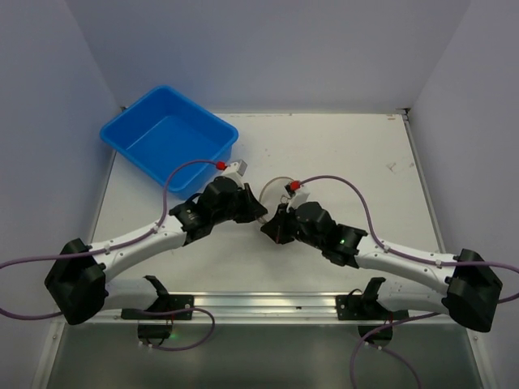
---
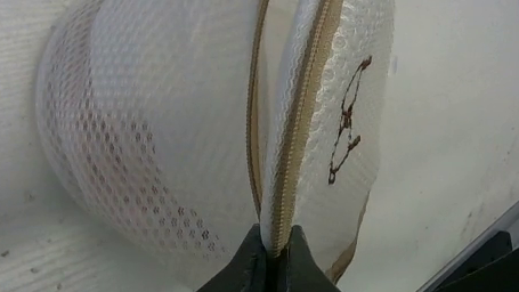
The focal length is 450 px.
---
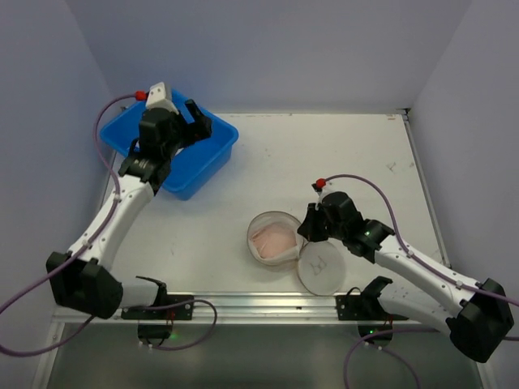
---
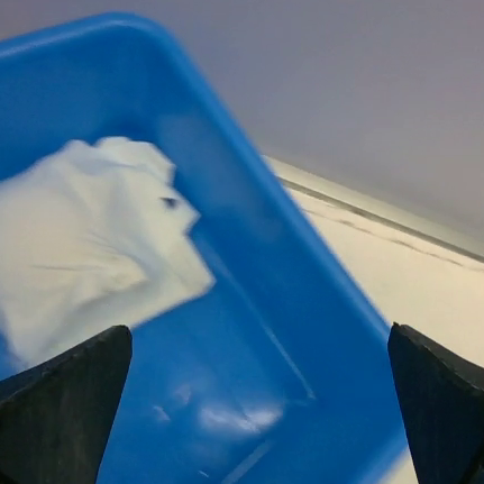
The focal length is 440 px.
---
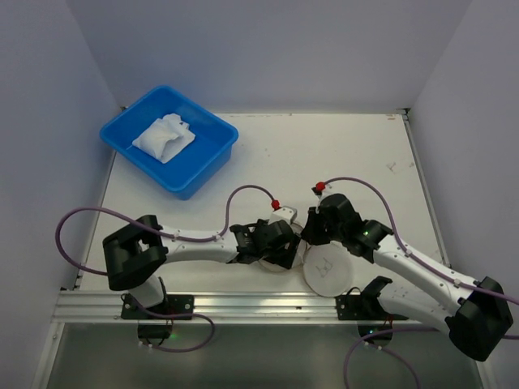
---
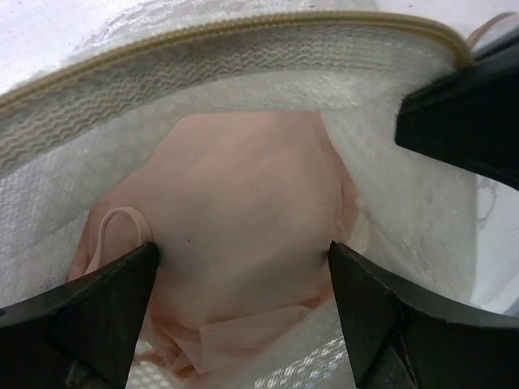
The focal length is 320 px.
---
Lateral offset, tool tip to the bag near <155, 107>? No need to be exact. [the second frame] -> 5 cm left
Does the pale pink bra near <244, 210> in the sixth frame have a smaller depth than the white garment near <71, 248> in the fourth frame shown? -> Yes
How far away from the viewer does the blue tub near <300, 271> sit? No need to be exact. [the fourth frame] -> 35 cm
